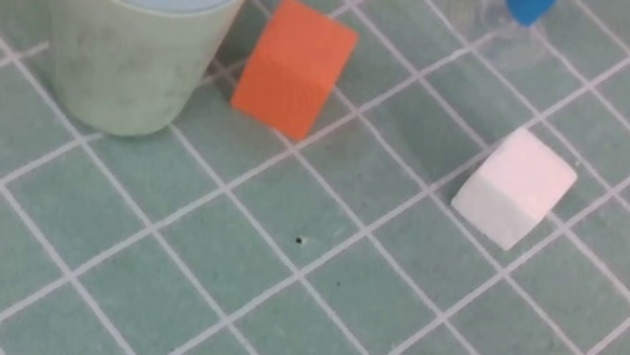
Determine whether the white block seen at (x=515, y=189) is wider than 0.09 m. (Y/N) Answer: N.
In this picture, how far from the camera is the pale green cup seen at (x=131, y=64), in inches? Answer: It's about 14.2 in away.
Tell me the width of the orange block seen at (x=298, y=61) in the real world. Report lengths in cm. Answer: 3.5 cm wide.
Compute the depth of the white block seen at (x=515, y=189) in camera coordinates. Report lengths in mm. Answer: About 408 mm.
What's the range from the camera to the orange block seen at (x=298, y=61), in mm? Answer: It's about 407 mm away.
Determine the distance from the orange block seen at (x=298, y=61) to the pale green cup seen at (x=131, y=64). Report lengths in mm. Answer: 83 mm
